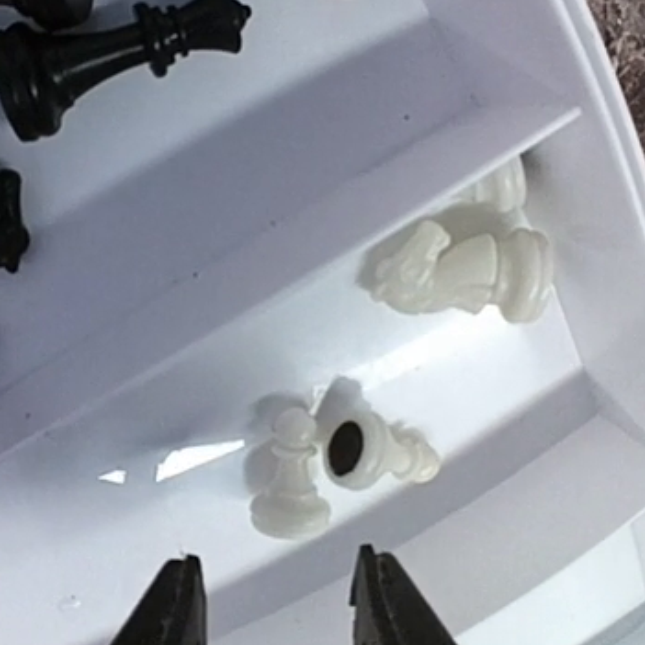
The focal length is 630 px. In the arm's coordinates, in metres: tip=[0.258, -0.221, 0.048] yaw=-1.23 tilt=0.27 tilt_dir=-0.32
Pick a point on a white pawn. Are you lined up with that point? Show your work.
White pawn: at (287, 511)
Spot straight below the gripper: (253, 486)
Error right in the image ≈ 0.007 m
Error up in the image ≈ -0.005 m
Image right, in the arm's axes = (cos(yaw), sin(yaw)) = (cos(-1.23), sin(-1.23)) = (0.334, -0.942)
Image up, in the arm's axes = (-sin(yaw), cos(yaw)) = (0.942, 0.334)
Move = error right * image right + error up * image up = 0.007 * (0.334, -0.942) + (-0.005) * (0.942, 0.334) = (-0.002, -0.008) m
New position = tip + move = (0.258, -0.221) + (-0.002, -0.008) = (0.256, -0.229) m
Distance to move = sqrt((-0.002)^2 + (-0.008)^2) = 0.008 m
Lined up (within 0.02 m)? 0.008 < 0.02, so yes
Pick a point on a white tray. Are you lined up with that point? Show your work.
White tray: at (210, 208)
Spot straight below the gripper: (253, 486)
Error right in the image ≈ -0.005 m
Error up in the image ≈ 0.057 m
Image right, in the arm's axes = (cos(yaw), sin(yaw)) = (cos(-1.23), sin(-1.23)) = (0.334, -0.942)
Image up, in the arm's axes = (-sin(yaw), cos(yaw)) = (0.942, 0.334)
Move = error right * image right + error up * image up = -0.005 * (0.334, -0.942) + 0.057 * (0.942, 0.334) = (0.052, 0.024) m
New position = tip + move = (0.258, -0.221) + (0.052, 0.024) = (0.310, -0.197) m
Distance to move = sqrt(0.052^2 + 0.024^2) = 0.057 m
Lined up (within 0.02 m)? 0.057 >= 0.02, so no
